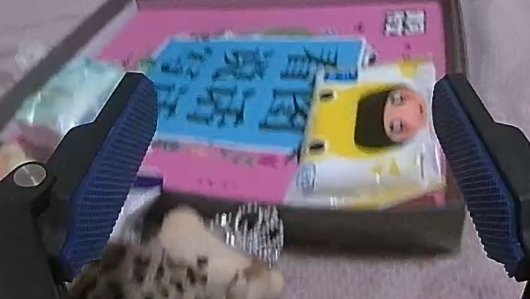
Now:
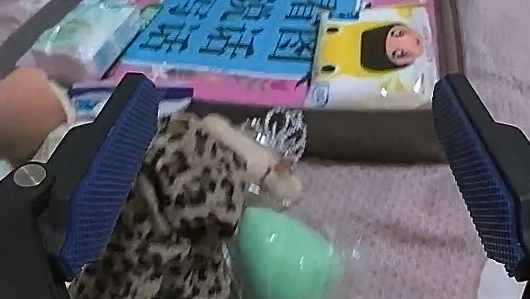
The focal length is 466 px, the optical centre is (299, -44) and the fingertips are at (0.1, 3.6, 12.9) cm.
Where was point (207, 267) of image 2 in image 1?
out of view
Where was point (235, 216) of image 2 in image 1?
out of view
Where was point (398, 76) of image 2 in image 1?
[394, 157]
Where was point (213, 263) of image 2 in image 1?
out of view
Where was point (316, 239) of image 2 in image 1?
out of view
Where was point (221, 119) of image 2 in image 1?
[190, 214]
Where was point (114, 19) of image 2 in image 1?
[98, 83]
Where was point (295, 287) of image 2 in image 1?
out of view
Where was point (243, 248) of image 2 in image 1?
out of view
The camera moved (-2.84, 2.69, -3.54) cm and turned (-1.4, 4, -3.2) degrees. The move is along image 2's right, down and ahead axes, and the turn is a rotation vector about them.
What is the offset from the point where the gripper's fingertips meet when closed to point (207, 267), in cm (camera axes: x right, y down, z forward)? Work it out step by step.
In image 1: out of view, so can't triangulate
Estimated depth ≈ 13.7 cm
Right of the camera ≈ -3.3 cm
Down from the camera ≈ 11.1 cm
Offset = (right, down, depth) - fingertips = (-3.3, 11.1, 13.7) - (0.1, 3.6, 12.9) = (-3.4, 7.5, 0.8) cm
Between the fingers? no
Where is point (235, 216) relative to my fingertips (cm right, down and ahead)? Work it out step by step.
In image 1: out of view, so can't triangulate
Estimated depth ≈ 14.0 cm
Right of the camera ≈ -2.2 cm
Down from the camera ≈ 8.9 cm
Offset = (right, down, depth) - fingertips = (-2.2, 8.9, 14.0) - (0.1, 3.6, 12.9) = (-2.3, 5.3, 1.1) cm
Between the fingers? no
